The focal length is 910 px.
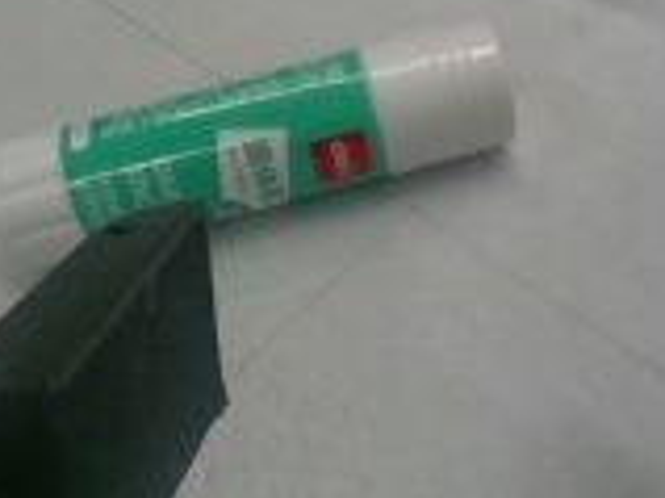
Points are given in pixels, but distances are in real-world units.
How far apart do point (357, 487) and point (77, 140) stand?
81 millimetres

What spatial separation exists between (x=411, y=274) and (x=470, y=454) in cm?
3.7

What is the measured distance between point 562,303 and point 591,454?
28mm

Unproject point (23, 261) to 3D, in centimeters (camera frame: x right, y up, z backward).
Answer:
(-6.0, -0.2, -19.1)

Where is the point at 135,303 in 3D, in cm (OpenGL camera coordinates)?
(-1.6, -0.4, -8.0)

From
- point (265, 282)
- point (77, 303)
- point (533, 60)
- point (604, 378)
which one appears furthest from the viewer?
point (533, 60)

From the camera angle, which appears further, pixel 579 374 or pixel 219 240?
pixel 219 240

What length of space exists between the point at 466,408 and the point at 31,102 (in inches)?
5.10

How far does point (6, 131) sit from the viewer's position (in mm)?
216

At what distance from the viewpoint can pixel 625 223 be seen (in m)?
0.17

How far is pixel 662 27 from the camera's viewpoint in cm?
19.6

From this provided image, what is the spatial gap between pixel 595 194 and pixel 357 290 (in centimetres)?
5.0

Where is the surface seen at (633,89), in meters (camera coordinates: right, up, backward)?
(0.064, 0.034, -0.186)

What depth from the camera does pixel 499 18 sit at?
20.9 cm

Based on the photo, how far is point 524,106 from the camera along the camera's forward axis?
19.0cm

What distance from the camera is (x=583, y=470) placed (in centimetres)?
14.2

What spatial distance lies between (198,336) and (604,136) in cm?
11.5

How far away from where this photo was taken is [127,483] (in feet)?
0.26

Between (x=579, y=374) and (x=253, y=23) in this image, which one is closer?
(x=579, y=374)

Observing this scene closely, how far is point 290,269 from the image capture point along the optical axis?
17.6 centimetres

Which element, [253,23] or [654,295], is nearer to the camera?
[654,295]

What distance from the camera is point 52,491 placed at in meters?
0.07

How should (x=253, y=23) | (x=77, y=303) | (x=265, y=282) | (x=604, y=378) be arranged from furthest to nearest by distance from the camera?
(x=253, y=23) → (x=265, y=282) → (x=604, y=378) → (x=77, y=303)
